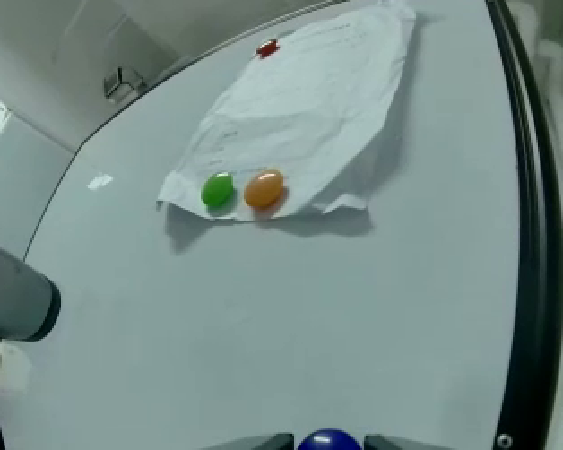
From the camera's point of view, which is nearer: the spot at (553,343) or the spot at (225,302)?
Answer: The spot at (553,343)
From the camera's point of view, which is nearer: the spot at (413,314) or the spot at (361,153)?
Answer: The spot at (413,314)
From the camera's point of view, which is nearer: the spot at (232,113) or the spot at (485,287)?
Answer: The spot at (485,287)
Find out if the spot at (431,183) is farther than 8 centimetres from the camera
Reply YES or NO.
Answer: YES
